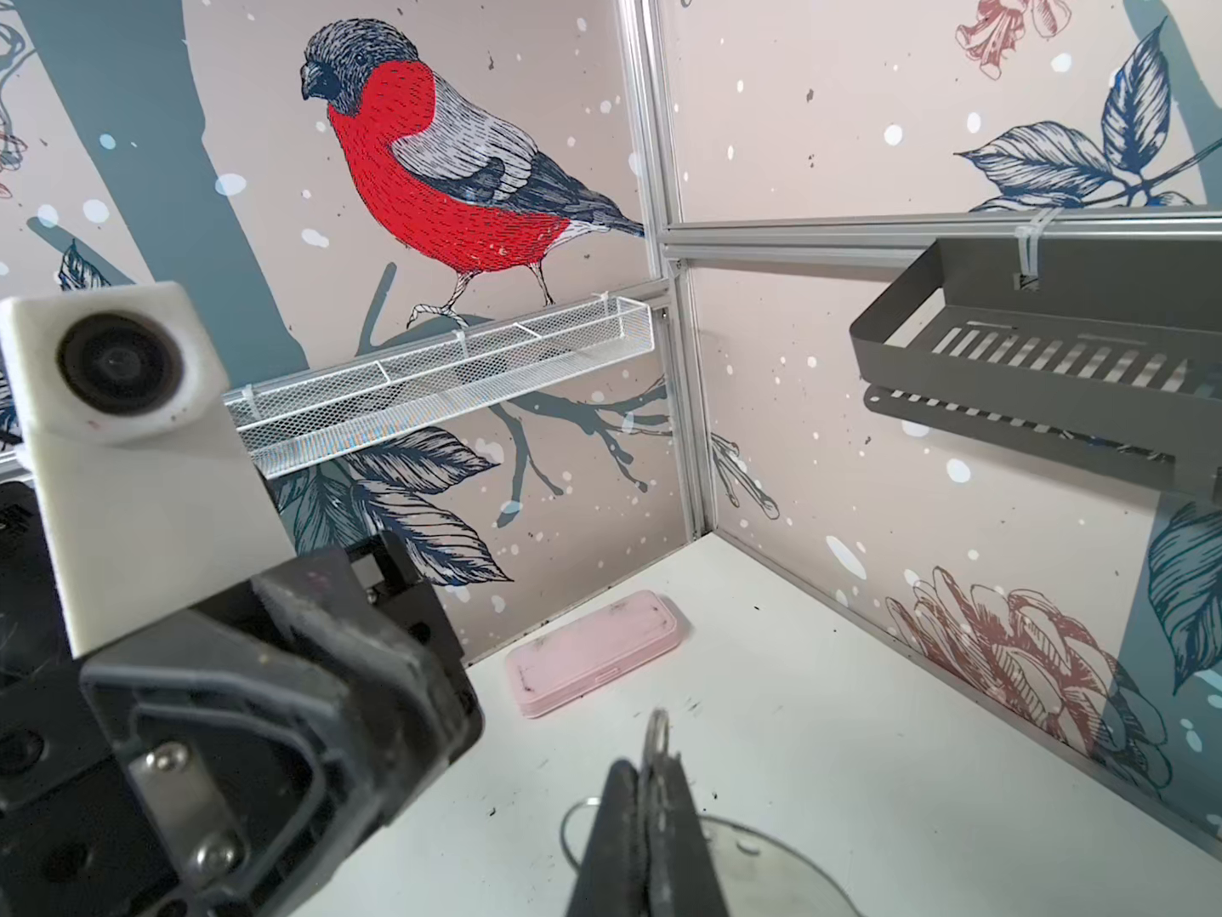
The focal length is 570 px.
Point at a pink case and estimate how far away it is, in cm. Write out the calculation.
Pixel: (597, 652)
Edge pixels: (512, 689), (679, 608)
Size in the image = sqrt((679 - 512)**2 + (689 - 608)**2) = 186 px
Actual size ~ 21.4 cm
Depth = focal length * actual size / size in the image = 570 * 21.4 / 186 = 65.6 cm
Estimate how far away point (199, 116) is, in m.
0.510
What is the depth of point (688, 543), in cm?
96.7
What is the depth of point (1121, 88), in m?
0.373
